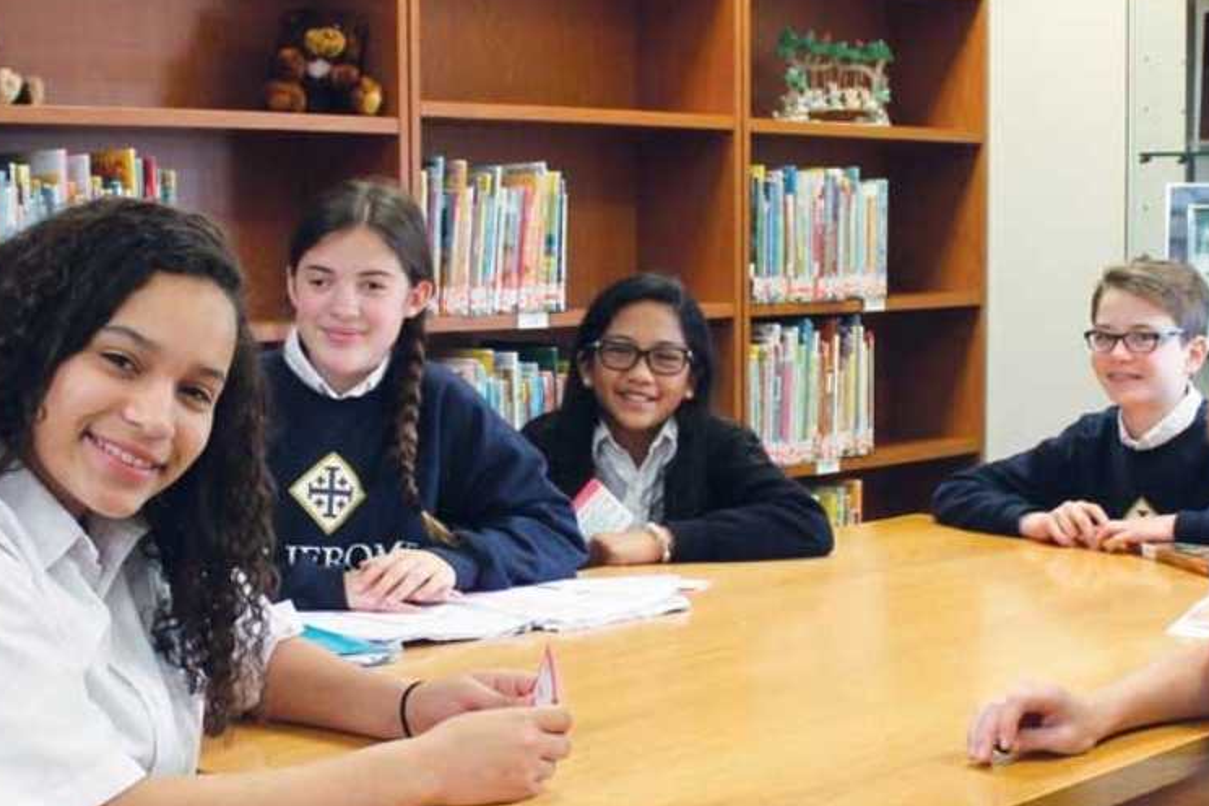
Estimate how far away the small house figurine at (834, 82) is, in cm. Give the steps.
Endpoints: (776, 55), (893, 55)
Physical size ≈ 25.9 cm
Size in the image = 893 − 776 = 117 px
Focal length ≈ 2240 px
Depth = focal length × physical size / size in the image = 2240 × 25.9 / 117 = 495.9 cm
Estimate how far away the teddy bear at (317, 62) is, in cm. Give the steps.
Endpoints: (264, 89), (384, 89)
Physical size ≈ 20.6 cm
Size in the image = 384 − 264 = 120 px
Depth = focal length × physical size / size in the image = 2240 × 20.6 / 120 = 384.5 cm
